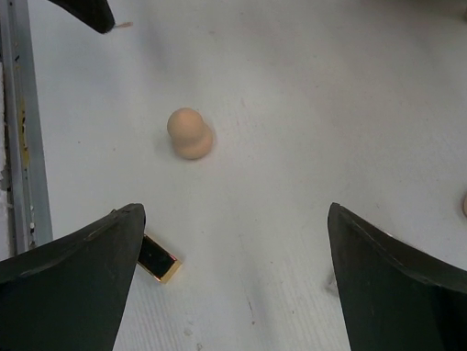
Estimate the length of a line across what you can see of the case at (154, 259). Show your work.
Real size: about 2.2 cm
Opposite edges: (146, 270), (163, 249)
Size in the image = sqrt((163 - 146)^2 + (270 - 249)^2) = 27 px
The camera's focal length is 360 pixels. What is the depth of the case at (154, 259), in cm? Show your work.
Depth = focal length * real size / size in the image = 360 * 2.2 / 27 = 29.3 cm
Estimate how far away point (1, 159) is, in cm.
35.4
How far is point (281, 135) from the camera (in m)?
0.367
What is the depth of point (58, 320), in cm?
8.4
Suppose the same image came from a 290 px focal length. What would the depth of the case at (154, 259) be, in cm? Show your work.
Depth = focal length * real size / size in the image = 290 * 2.2 / 27 = 23.6 cm
